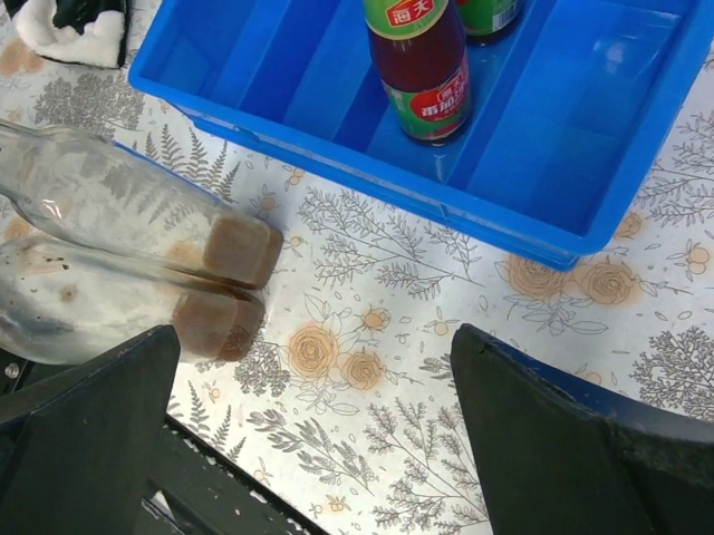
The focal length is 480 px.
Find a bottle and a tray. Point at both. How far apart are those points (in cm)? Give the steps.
Bottle: pixel (55, 298), depth ≈ 21.3 cm
Tray: pixel (295, 44), depth ≈ 37.8 cm
Gap in the image plane ≈ 21.6 cm
Depth gap = 37.8 - 21.3 = 16.5 cm
Distance = √(gap in the image plane² + depth gap²) = √(21.6² + 16.5²) = 27.2 cm
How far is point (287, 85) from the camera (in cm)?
39.0
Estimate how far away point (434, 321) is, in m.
0.34
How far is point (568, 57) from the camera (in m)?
0.33
